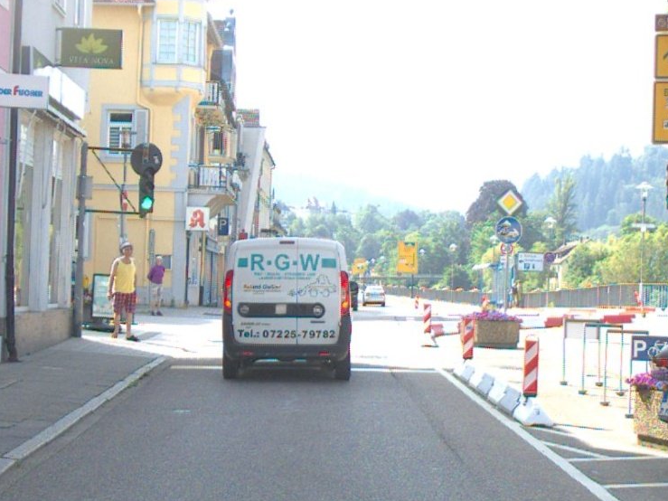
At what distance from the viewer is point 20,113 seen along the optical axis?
21.1m

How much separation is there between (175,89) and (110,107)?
2.55m

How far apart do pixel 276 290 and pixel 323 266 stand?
2.27ft

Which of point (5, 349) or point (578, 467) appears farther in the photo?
point (5, 349)

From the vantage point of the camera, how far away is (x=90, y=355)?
22399mm

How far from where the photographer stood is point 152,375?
2012 cm

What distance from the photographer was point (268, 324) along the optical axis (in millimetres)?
19090

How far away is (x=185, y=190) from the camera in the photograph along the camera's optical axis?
52.3 metres

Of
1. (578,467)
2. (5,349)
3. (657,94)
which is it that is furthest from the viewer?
(657,94)

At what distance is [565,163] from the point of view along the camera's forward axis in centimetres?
3303

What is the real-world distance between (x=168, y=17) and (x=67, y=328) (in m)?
28.1

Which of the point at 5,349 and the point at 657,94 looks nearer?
the point at 5,349

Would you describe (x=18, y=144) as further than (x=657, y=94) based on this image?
No

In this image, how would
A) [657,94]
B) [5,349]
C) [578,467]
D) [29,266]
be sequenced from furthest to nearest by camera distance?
[657,94]
[29,266]
[5,349]
[578,467]

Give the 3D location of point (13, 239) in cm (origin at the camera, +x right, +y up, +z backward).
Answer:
(-450, 15, -2035)

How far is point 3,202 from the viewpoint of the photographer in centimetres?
2016

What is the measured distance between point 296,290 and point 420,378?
225 cm

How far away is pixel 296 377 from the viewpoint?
19.6 meters

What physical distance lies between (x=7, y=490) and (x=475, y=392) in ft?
29.5

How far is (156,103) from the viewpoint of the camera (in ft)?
172

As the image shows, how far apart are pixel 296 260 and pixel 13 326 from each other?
4.28 meters

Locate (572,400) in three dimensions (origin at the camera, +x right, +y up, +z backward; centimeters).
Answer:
(287, -171, -1762)

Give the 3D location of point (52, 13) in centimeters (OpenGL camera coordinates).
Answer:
(-456, 367, -2361)
